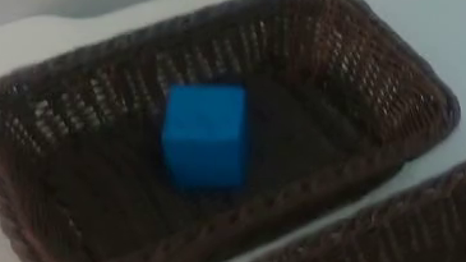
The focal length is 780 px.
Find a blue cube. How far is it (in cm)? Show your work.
Position in the image: (204, 136)
Opposite edges: (205, 84), (205, 191)
Apparent size = 191 - 84 = 107 px
Actual size ≈ 7.1 cm
Distance = focal length * actual size / apparent size = 780 * 7.1 / 107 = 51.8 cm
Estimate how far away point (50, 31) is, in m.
0.66
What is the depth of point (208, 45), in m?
0.58
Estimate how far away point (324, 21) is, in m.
0.60
